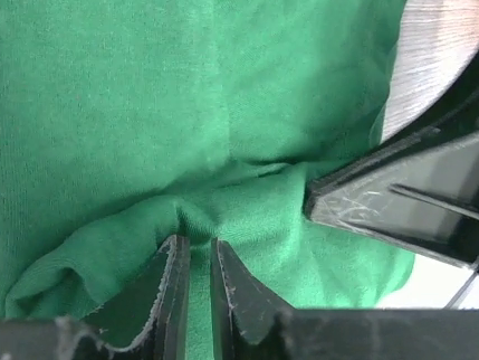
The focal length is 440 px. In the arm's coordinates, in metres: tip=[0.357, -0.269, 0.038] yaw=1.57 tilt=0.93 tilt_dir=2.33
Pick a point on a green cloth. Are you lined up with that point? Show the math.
Green cloth: pixel (163, 75)
Spot straight below the gripper: (166, 235)
Gap right in the picture ≈ -0.001 m
Gap up in the picture ≈ 0.057 m
Picture right, in the arm's axes = (cos(yaw), sin(yaw)) = (cos(1.57), sin(1.57)) = (0.001, 1.000)
Picture up, in the arm's axes = (-sin(yaw), cos(yaw)) = (-1.000, 0.001)
Move = gap right × picture right + gap up × picture up = -0.001 × (0.001, 1.000) + 0.057 × (-1.000, 0.001) = (-0.057, -0.001) m
New position = tip + move = (0.357, -0.269) + (-0.057, -0.001) = (0.300, -0.270) m
Distance to move = √((-0.057)² + (-0.001)²) = 0.057 m
Lined up (within 0.02 m)? 0.057 ≥ 0.02, so no
